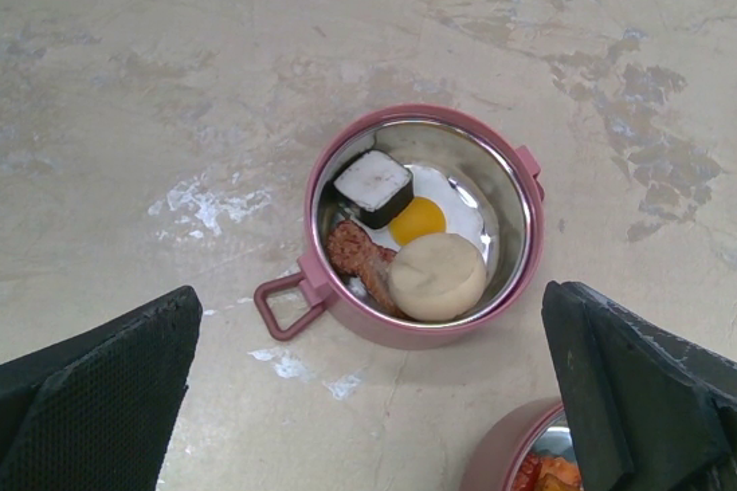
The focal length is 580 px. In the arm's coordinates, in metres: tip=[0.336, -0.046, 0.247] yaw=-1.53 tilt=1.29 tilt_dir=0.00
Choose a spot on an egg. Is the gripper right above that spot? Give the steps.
Egg: at (438, 212)
Going straight down, the gripper lands at: (336, 395)
Gap right in the picture ≈ 0.061 m
Gap up in the picture ≈ 0.120 m
Picture right, in the arm's axes = (cos(yaw), sin(yaw)) = (cos(-1.53), sin(-1.53)) = (0.041, -0.999)
Picture up, in the arm's axes = (-sin(yaw), cos(yaw)) = (0.999, 0.041)
Move = gap right × picture right + gap up × picture up = 0.061 × (0.041, -0.999) + 0.120 × (0.999, 0.041) = (0.122, -0.056) m
New position = tip + move = (0.336, -0.046) + (0.122, -0.056) = (0.458, -0.102) m
Distance to move = √(0.122² + (-0.056)²) = 0.134 m
Lined up (within 0.02 m)? 0.134 ≥ 0.02, so no
